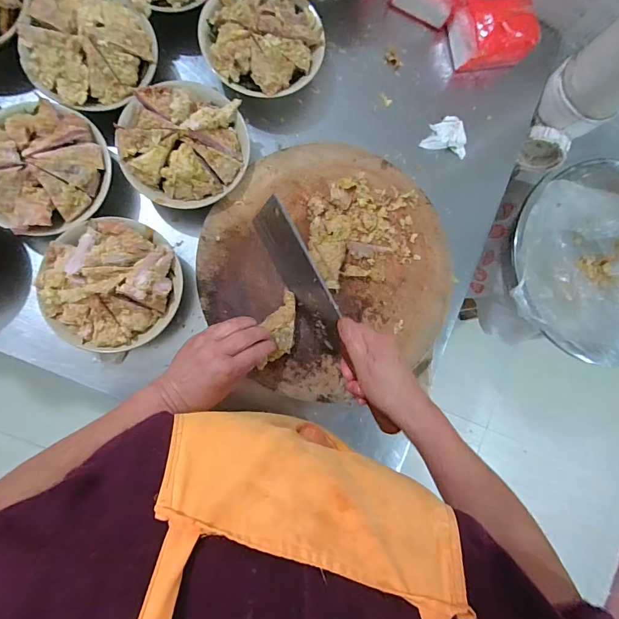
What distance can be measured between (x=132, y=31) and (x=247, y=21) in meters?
0.14

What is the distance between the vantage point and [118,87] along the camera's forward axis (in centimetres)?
45.2

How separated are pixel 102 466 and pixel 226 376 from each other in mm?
169

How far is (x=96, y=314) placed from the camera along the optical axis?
0.42m

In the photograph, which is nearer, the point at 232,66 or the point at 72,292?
the point at 72,292

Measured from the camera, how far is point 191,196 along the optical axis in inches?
18.21

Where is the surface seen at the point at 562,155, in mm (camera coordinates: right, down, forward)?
(436, -267, 656)

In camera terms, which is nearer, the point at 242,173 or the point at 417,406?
the point at 417,406

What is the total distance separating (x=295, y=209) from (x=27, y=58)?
1.222 ft

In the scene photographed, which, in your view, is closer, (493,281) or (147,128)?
(147,128)

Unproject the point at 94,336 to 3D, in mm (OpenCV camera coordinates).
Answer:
(-249, 31, 426)

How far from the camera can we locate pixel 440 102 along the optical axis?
0.58 meters

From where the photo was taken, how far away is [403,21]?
1.910 feet

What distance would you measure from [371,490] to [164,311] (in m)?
0.32

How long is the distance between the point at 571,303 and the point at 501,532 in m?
0.47

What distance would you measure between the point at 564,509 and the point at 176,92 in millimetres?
2016

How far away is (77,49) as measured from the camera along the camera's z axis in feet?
1.43

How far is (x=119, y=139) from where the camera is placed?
0.44 m

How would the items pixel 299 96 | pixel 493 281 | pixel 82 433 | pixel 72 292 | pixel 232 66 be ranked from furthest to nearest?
pixel 493 281
pixel 299 96
pixel 232 66
pixel 72 292
pixel 82 433

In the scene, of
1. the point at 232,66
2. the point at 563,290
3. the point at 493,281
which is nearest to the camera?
the point at 232,66

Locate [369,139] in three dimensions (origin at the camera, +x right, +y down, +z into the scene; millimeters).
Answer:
(90, -258, 562)

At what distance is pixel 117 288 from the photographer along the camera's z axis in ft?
1.34

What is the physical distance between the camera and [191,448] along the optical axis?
0.24 metres
